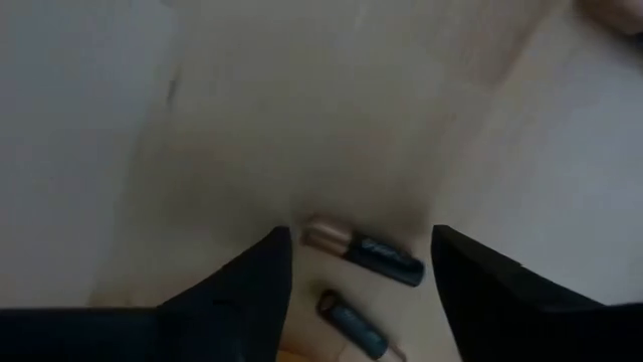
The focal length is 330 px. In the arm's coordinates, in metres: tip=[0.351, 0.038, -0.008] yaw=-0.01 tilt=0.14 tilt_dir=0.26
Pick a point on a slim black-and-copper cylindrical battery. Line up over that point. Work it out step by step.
Slim black-and-copper cylindrical battery: at (336, 311)
Where the gripper would land: (355, 239)
Error right in the image ≈ -0.007 m
Error up in the image ≈ -0.025 m
Image right, in the arm's axes = (cos(yaw), sin(yaw)) = (cos(-0.01), sin(-0.01)) = (1.000, -0.010)
Image up, in the arm's axes = (-sin(yaw), cos(yaw)) = (0.010, 1.000)
Move = error right * image right + error up * image up = -0.007 * (1.000, -0.010) + (-0.025) * (0.010, 1.000) = (-0.007, -0.025) m
Goal = tip + move = (0.351, 0.038) + (-0.007, -0.025) = (0.344, 0.013) m
Length of the move = sqrt((-0.007)^2 + (-0.025)^2) = 0.026 m
Lined up before moving (within 0.02 m)? 0.026 >= 0.02, so no
